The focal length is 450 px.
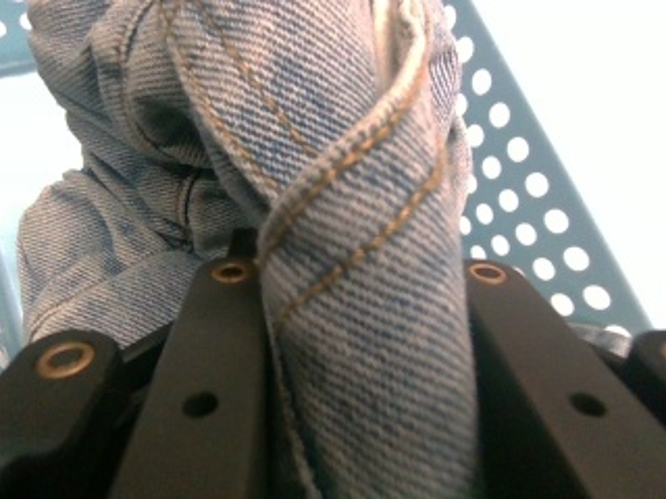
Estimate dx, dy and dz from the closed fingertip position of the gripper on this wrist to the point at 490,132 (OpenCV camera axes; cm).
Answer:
(6.5, -4.3, 7.8)

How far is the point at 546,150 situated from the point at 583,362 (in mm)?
121

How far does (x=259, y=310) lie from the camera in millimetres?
74

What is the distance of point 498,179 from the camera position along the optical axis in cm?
18.9

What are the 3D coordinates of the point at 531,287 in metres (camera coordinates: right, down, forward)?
(0.035, 0.007, 0.083)

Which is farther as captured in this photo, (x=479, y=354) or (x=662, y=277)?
(x=662, y=277)

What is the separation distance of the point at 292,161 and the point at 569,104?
27.3 centimetres

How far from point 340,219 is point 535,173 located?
0.136 m

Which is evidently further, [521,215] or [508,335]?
[521,215]

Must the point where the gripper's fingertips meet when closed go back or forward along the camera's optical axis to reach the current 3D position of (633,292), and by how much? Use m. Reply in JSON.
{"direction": "forward", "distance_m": 0.049}

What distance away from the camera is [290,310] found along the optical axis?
6.5 centimetres

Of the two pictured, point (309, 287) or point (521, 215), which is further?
point (521, 215)

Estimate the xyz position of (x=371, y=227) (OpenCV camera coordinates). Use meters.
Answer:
(0.005, -0.003, 0.062)

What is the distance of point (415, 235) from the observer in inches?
2.53

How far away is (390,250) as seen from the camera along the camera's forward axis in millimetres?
63

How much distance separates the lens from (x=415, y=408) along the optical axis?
0.063 m

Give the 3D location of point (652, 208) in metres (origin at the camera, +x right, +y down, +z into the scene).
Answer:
(0.190, -0.024, 0.281)

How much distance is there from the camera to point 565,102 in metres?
0.285

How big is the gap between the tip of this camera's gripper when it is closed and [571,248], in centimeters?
10.9

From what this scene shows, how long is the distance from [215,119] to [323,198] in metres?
0.025

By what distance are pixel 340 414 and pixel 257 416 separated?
0.54 inches

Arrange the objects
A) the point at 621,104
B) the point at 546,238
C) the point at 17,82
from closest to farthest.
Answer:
the point at 546,238 < the point at 17,82 < the point at 621,104

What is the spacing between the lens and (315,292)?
6.3cm

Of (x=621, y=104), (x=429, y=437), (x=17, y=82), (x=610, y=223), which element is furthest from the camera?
(x=621, y=104)

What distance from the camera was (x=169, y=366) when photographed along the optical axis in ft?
0.200

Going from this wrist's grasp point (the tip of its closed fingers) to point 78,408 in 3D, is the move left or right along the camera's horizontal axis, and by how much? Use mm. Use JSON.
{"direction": "left", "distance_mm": 29}

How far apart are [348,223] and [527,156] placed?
0.137 meters
